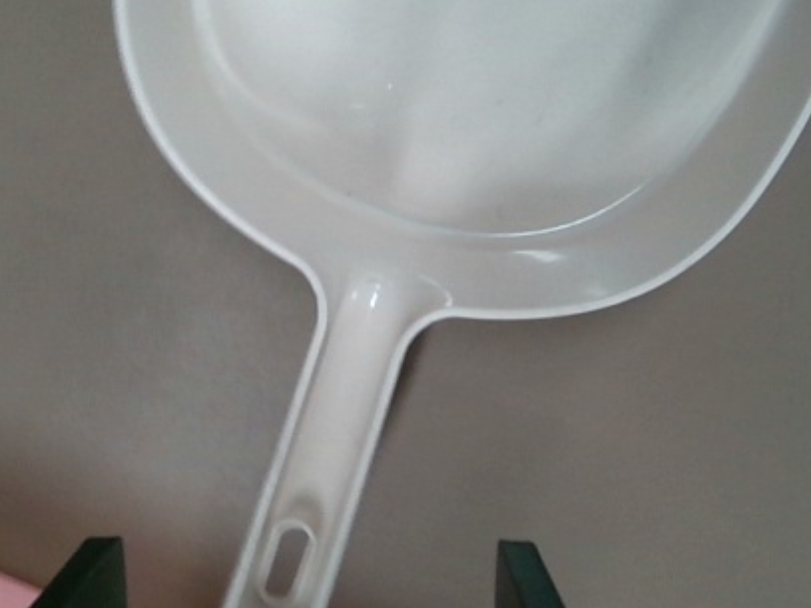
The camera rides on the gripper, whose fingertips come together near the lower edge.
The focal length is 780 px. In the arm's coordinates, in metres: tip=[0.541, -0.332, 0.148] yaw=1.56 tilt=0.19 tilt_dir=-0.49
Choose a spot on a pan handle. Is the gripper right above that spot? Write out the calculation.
Pan handle: pixel (299, 531)
Going straight down, the gripper lands at: (350, 419)
Error right in the picture: about -0.019 m
Error up in the picture: about -0.040 m
Picture right, in the arm's axes = (cos(yaw), sin(yaw)) = (cos(1.56), sin(1.56)) = (0.011, 1.000)
Picture up, in the arm's axes = (-sin(yaw), cos(yaw)) = (-1.000, 0.011)
Move = error right * picture right + error up * picture up = -0.019 * (0.011, 1.000) + (-0.040) * (-1.000, 0.011) = (0.040, -0.019) m
Target = tip + move = (0.541, -0.332) + (0.040, -0.019) = (0.581, -0.351) m
Length of the move = sqrt(0.040^2 + (-0.019)^2) = 0.044 m
Lined up (within 0.02 m)? 0.044 >= 0.02, so no
